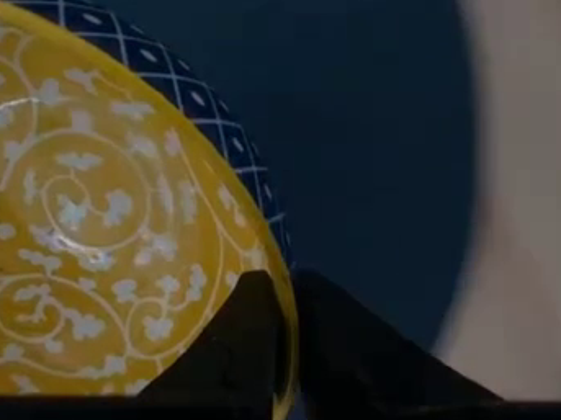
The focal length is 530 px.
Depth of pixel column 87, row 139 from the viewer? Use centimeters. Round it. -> Its depth is about 13 cm.
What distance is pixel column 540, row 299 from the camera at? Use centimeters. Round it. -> Estimated at 21 cm.
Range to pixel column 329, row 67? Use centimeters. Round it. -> Maybe 20 cm.
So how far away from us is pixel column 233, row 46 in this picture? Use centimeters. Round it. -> 20 cm from the camera.
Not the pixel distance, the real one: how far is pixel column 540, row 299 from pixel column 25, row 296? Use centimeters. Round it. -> Looks like 18 cm.
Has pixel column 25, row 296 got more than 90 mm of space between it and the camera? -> yes
